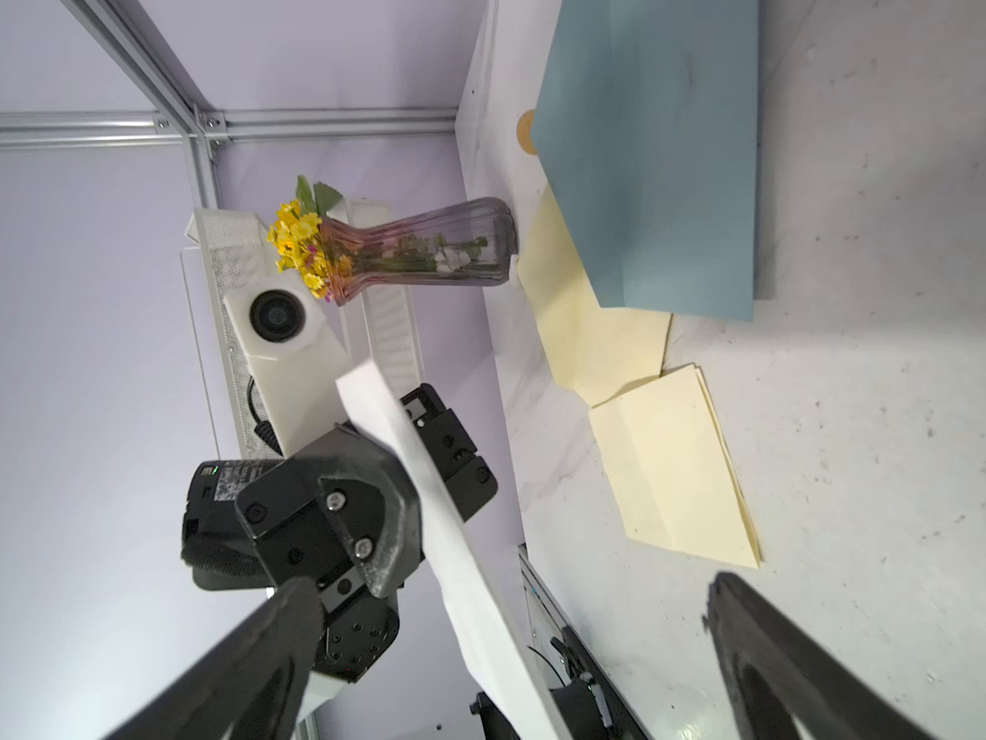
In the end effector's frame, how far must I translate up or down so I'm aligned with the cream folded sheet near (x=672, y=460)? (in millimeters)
It's 88 millimeters down in the gripper's frame.
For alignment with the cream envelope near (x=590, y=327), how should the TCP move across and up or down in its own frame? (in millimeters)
Go 68 millimeters to the right and 47 millimeters down.
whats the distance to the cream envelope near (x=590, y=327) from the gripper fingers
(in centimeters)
Estimated at 28.2 centimeters.
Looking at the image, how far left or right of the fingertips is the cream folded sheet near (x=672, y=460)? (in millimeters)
106 millimeters to the right, approximately.
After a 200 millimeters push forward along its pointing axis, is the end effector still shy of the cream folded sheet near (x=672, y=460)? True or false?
false
